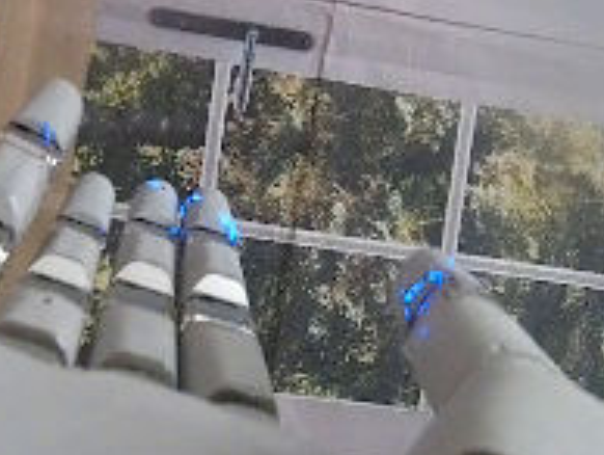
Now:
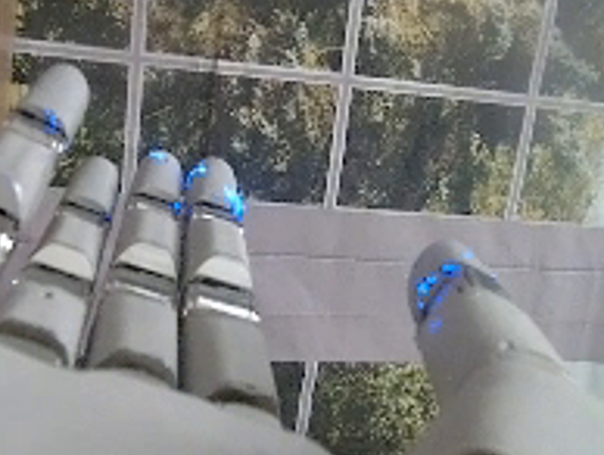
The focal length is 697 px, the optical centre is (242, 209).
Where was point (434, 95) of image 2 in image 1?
[554, 280]
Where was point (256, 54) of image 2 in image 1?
[341, 224]
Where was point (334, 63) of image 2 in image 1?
[433, 238]
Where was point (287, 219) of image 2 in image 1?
[373, 421]
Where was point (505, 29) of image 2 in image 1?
out of view
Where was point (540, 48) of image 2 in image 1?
out of view
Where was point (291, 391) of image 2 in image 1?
out of view
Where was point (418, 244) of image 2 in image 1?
out of view
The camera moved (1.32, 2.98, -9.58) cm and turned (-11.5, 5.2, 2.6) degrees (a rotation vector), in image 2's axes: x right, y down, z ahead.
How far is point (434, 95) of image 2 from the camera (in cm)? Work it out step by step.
Same point in image 1: (554, 280)
Lens distortion: small, but non-square pixels can throw off triangulation
Depth ≈ 67.6 cm
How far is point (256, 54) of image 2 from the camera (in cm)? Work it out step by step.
Same point in image 1: (341, 224)
Lens distortion: small, but non-square pixels can throw off triangulation
Depth ≈ 63.6 cm
